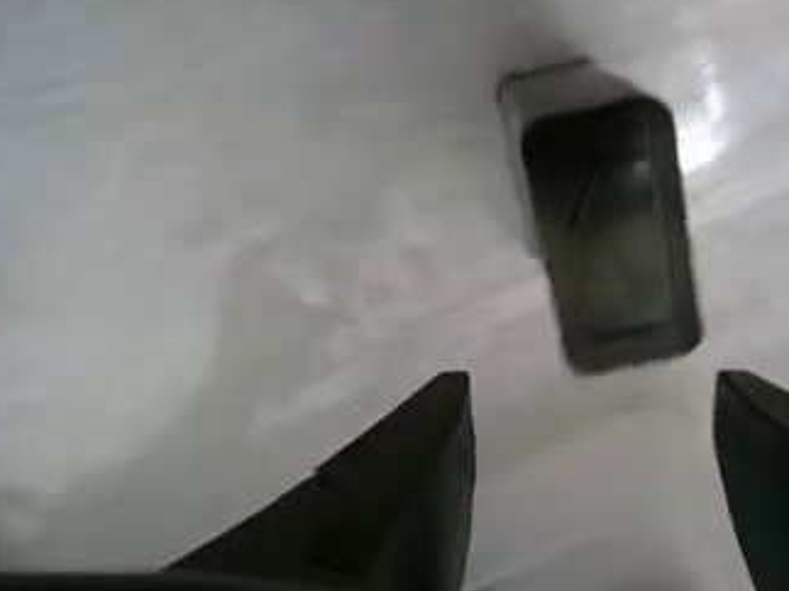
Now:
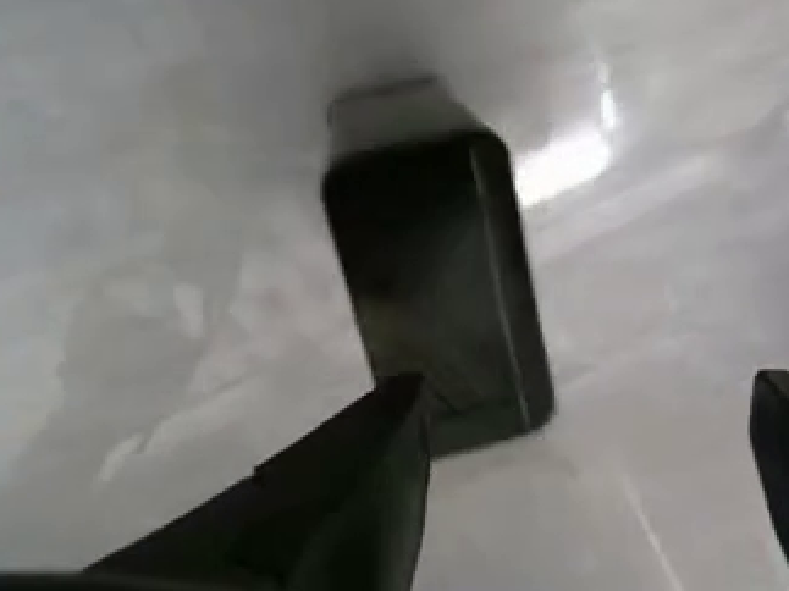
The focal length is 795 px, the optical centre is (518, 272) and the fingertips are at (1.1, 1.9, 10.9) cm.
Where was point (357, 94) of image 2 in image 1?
[520, 75]
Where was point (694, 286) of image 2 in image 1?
out of view
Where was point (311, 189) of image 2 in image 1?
[488, 150]
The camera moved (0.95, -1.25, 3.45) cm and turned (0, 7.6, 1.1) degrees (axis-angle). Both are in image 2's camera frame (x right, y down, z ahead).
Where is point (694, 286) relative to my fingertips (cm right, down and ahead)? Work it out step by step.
Same point in image 1: out of view, so can't triangulate
Depth ≈ 23.9 cm
Right of the camera = (x − centre x) × depth ÷ focal length = (694 − 518) × 23.9 ÷ 795 = 5.3 cm
Down from the camera = (y − centre y) × depth ÷ focal length = (286 − 272) × 23.9 ÷ 795 = 0.4 cm
Offset = (right, down, depth) − fingertips = (5.3, 0.4, 23.9) − (1.1, 1.9, 10.9) = (4.2, -1.5, 13.0) cm
Between the fingers? no
